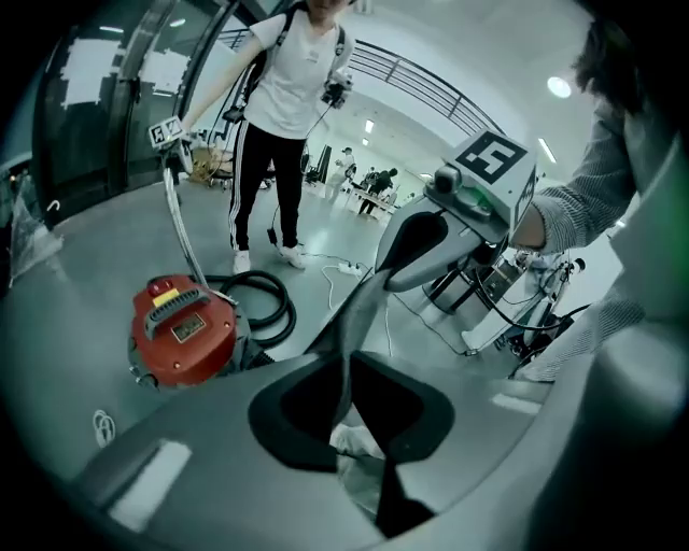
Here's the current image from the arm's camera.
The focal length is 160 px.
Q1. Between point (227, 157) and point (275, 265), how far is it? Report lengths in meters. Return JSON.
A1. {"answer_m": 2.072}

Q2. Between point (435, 362) and point (457, 193), how far is it? Report lengths in meters. Return JSON.
A2. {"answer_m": 1.320}

Q3. Between point (412, 339) and point (341, 254), how far is it? Report lengths in meters. Return JSON.
A3. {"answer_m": 1.061}

Q4. depth of point (435, 362)
Report lengths in meters. Return JSON.
A4. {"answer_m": 1.046}

Q5. depth from camera for point (230, 253)
Report lengths in meters. Return JSON.
A5. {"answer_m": 1.014}

Q6. Work out whether point (457, 193) or point (275, 265) is the more distant one. Return JSON.
A6. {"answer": "point (275, 265)"}

Q7. Can you tell me which is farther away, point (227, 157) or point (412, 339)? Return JSON.
A7. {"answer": "point (227, 157)"}

Q8. How far off is point (341, 254) from whoever took this picture? Report lengths in meters. Return JSON.
A8. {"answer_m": 1.707}

